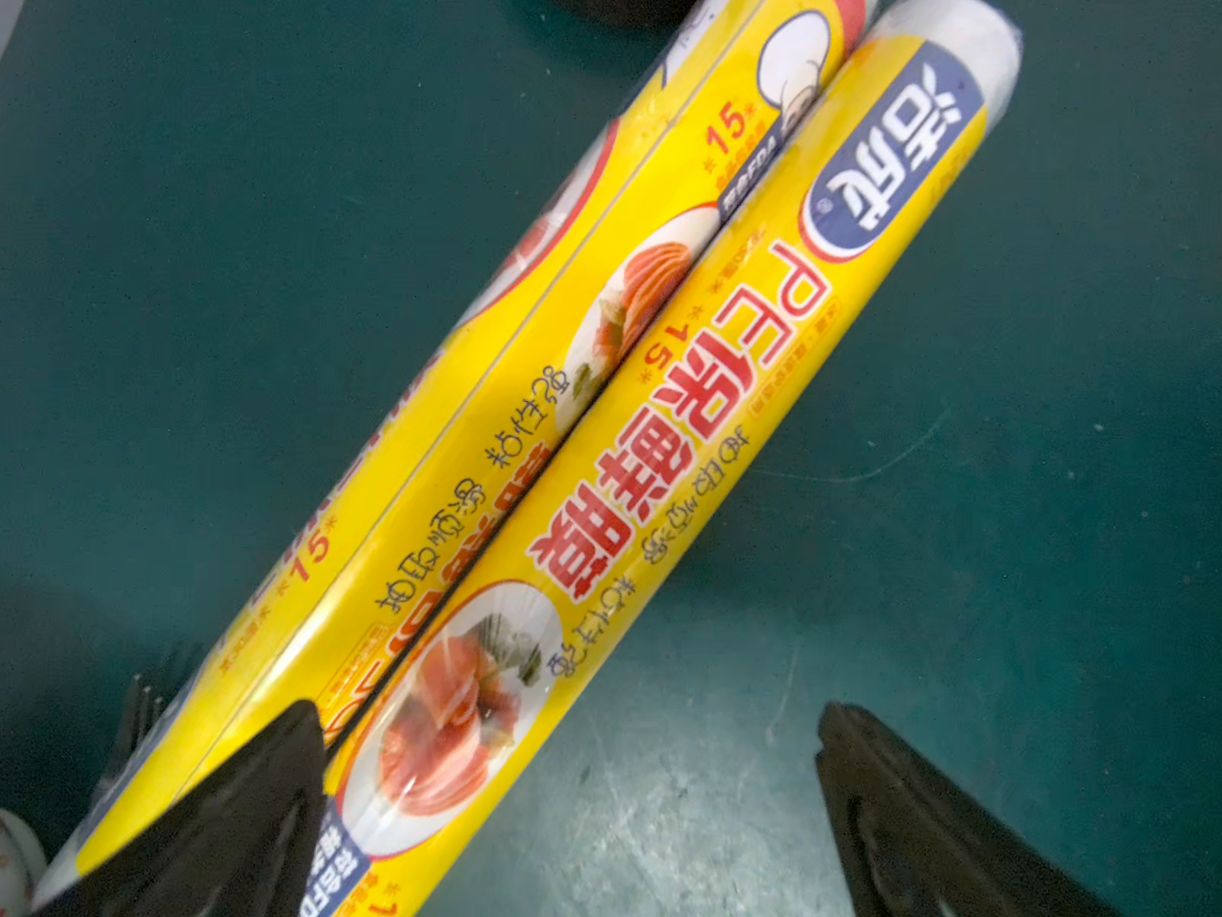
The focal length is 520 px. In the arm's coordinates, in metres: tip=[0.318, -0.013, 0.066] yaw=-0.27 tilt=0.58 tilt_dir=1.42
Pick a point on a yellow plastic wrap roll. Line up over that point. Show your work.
Yellow plastic wrap roll: pixel (502, 663)
Spot straight below the gripper: (586, 685)
Error right in the picture ≈ -0.019 m
Error up in the picture ≈ 0.005 m
Picture right, in the arm's axes = (cos(yaw), sin(yaw)) = (cos(-0.27), sin(-0.27)) = (0.964, -0.267)
Picture up, in the arm's axes = (-sin(yaw), cos(yaw)) = (0.267, 0.964)
Move = error right × picture right + error up × picture up = -0.019 × (0.964, -0.267) + 0.005 × (0.267, 0.964) = (-0.017, 0.010) m
Target = tip + move = (0.318, -0.013) + (-0.017, 0.010) = (0.301, -0.003) m
Length of the move = √((-0.017)² + 0.010²) = 0.01972 m
Lined up to begin with (within 0.02 m)? 0.01972 < 0.02, so yes
